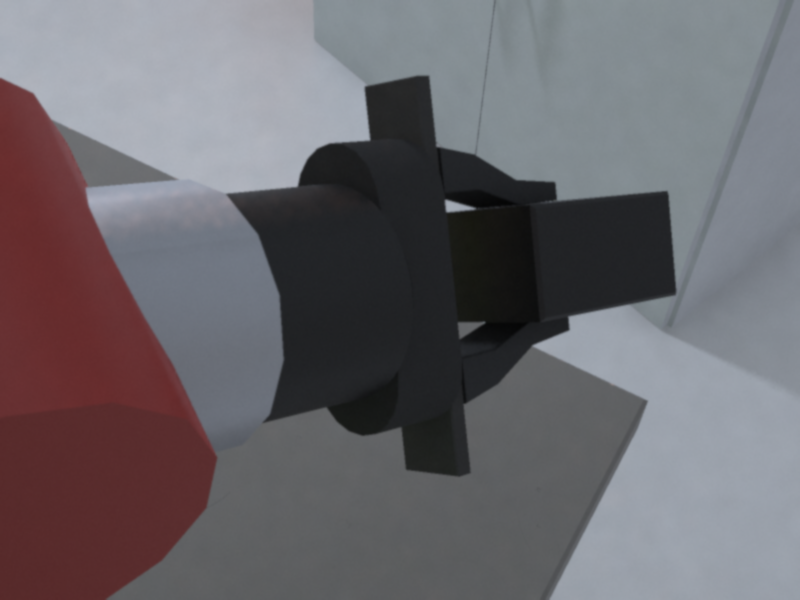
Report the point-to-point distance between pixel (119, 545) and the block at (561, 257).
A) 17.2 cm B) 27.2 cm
A
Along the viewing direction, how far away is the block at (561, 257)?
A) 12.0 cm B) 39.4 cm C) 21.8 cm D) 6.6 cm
B
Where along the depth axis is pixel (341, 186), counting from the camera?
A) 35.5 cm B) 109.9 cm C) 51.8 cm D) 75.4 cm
A
